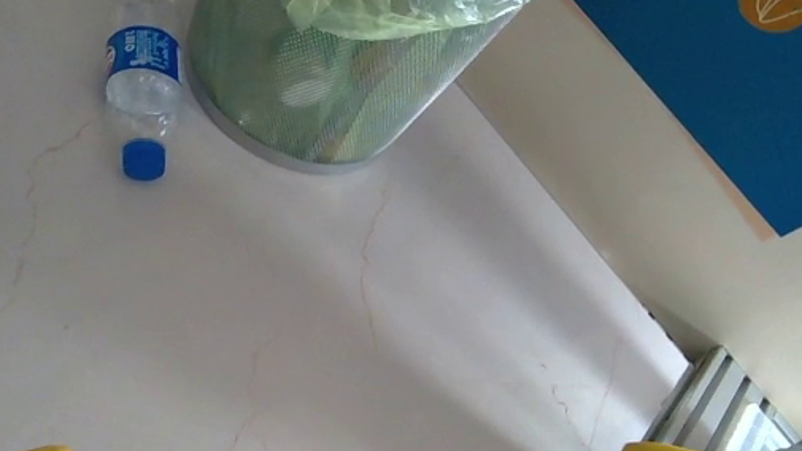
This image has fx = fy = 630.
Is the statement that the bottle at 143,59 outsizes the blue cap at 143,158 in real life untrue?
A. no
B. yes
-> A
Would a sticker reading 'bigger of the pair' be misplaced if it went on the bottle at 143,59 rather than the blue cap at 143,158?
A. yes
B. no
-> B
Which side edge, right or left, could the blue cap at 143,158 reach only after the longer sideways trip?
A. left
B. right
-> B
